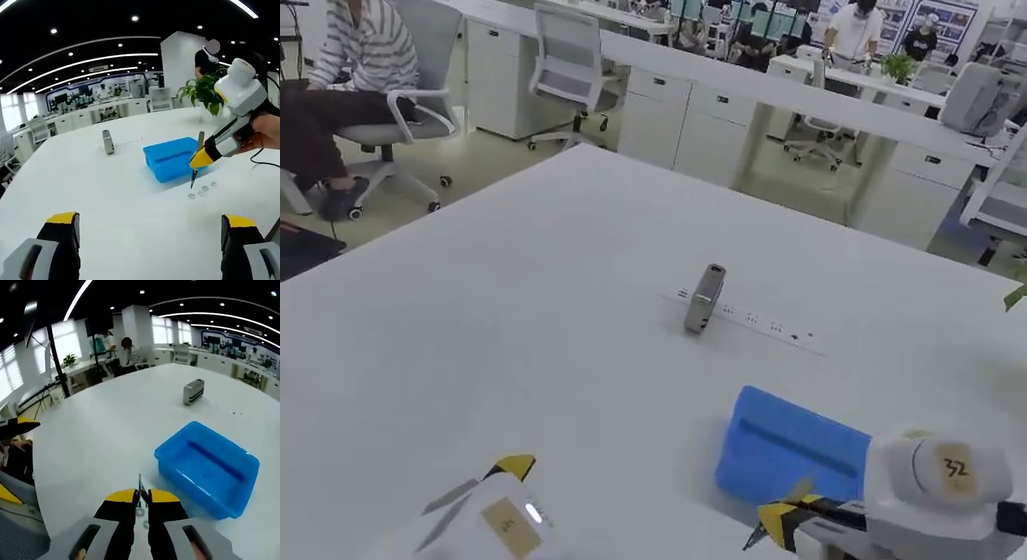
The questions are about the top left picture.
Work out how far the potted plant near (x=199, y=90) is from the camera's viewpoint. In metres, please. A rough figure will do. 0.68 m
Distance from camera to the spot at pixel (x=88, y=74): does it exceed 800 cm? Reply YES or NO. NO
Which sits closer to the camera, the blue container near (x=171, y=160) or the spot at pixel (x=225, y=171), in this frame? the spot at pixel (x=225, y=171)
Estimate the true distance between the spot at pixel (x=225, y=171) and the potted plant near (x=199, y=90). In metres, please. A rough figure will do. 0.52 m
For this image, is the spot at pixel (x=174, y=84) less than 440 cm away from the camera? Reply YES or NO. YES
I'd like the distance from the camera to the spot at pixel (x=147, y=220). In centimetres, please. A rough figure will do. 22 cm
